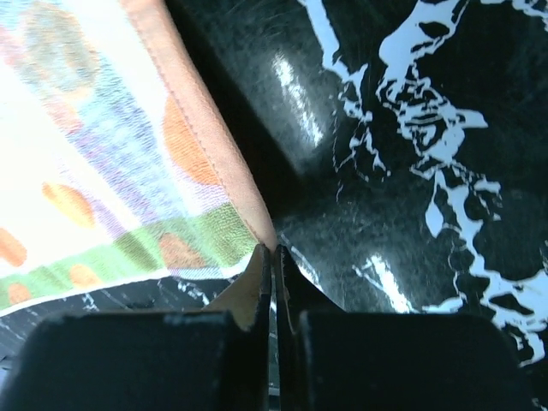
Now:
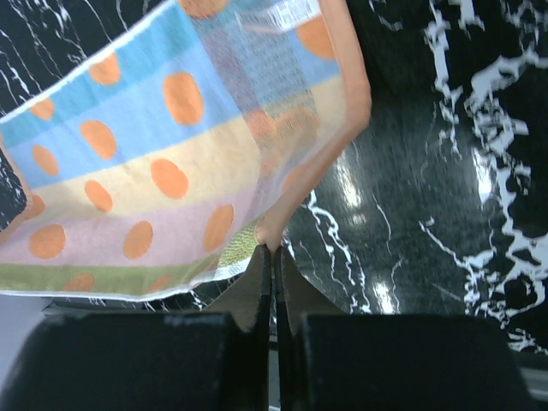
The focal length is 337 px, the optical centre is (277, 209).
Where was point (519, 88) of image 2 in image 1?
[460, 52]
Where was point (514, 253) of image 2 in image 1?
[492, 300]
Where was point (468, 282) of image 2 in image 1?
hidden
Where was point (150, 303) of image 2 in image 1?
hidden
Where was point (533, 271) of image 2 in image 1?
[524, 322]
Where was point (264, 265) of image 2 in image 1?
on the gripper
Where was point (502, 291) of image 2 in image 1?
hidden
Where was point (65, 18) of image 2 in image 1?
out of view
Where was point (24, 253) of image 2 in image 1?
out of view
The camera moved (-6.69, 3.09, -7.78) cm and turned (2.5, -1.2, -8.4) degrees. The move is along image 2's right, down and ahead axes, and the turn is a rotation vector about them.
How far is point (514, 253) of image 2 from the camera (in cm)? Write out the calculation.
Same point in image 1: (492, 300)
Lens distortion: small
Without the rotation = (492, 300) rotated by (-2.5, 1.2, 8.4) degrees = (488, 349)
Disparity in y = 349 - 253 = 96 px
Pixels from centre = 349 - 209 = 140 px
Depth = (focal length * move down - pixels from centre * move ahead) / disparity = (337 * 3.09 - 140 * (-7.78)) / 96 = (1041.33 - (-1089.2)) / 96 = 2130.53 / 96 = 22.2 cm
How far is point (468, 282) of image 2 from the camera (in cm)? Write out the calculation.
Same point in image 1: hidden, so can't triangulate
Depth ~ 24.6 cm
